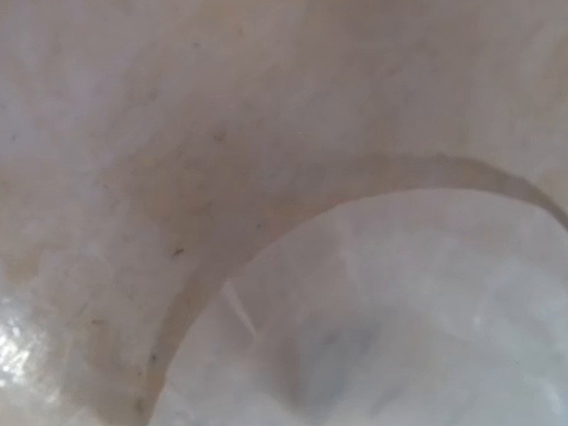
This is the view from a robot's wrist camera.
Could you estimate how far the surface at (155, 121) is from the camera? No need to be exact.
10 centimeters
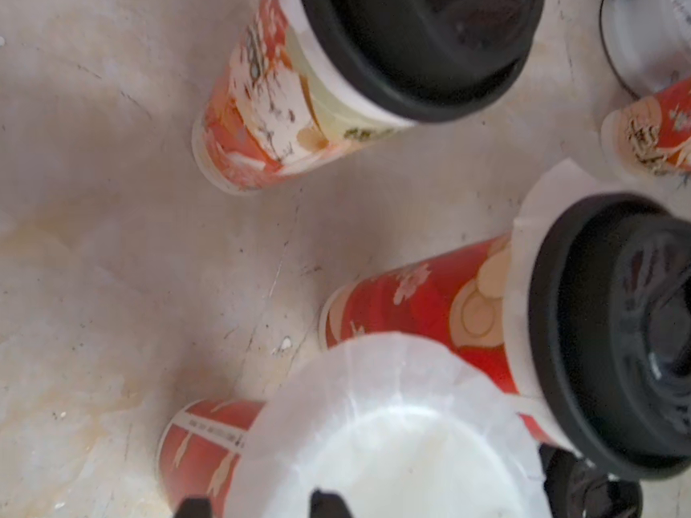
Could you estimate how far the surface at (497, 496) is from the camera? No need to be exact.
16 centimeters
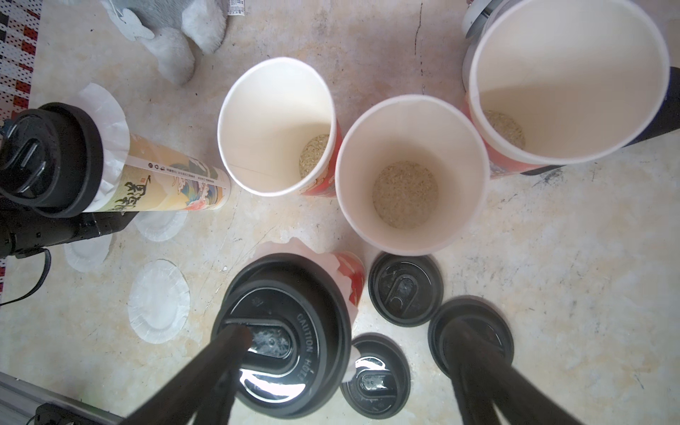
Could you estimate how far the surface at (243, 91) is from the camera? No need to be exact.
17 centimeters
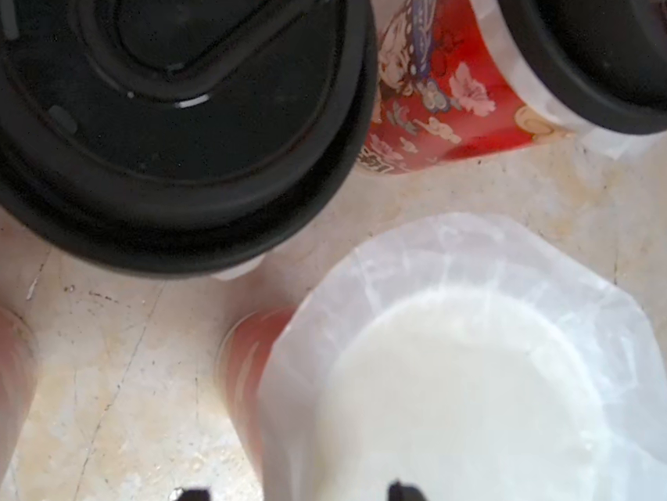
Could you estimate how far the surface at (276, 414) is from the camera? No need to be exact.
11 centimeters
